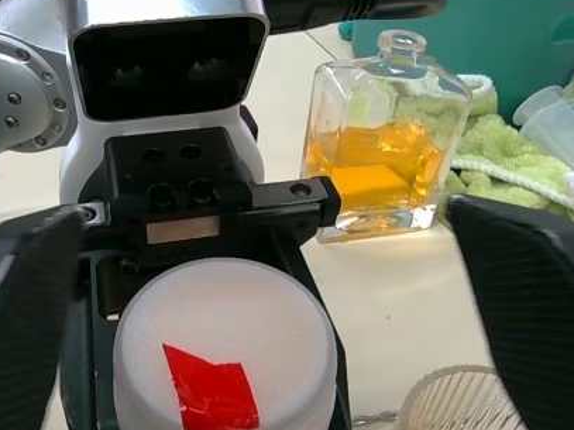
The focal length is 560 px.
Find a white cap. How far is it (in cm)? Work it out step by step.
Pixel: (223, 312)
Edges: (114, 382), (334, 382)
Size in pixels = 334 − 114 = 220 px
Real size ≈ 3.7 cm
Depth = focal length × real size / size in pixels = 560 × 3.7 / 220 = 9.4 cm
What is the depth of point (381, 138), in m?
0.359
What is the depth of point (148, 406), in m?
0.087
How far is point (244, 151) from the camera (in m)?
0.160
